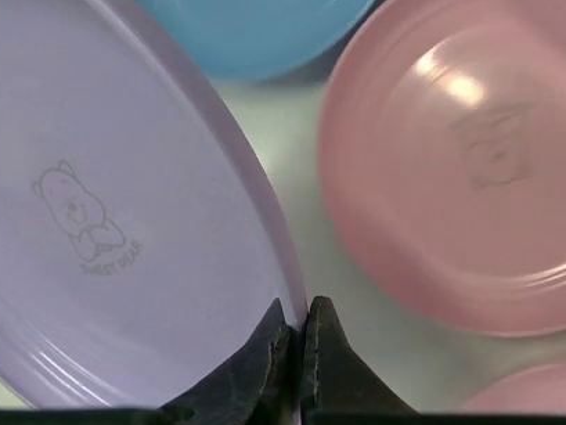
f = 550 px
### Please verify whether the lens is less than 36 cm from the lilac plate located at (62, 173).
yes

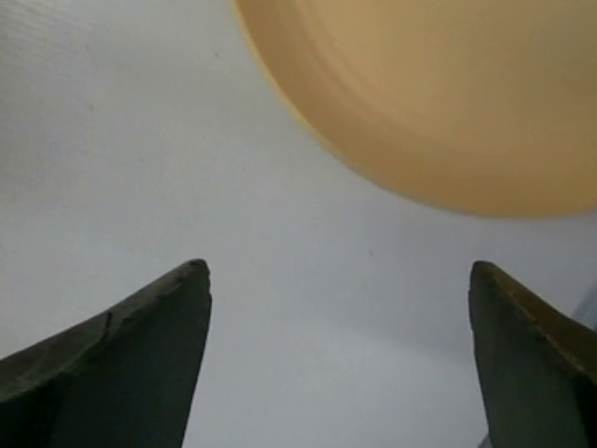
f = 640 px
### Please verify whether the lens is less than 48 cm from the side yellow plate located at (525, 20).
yes

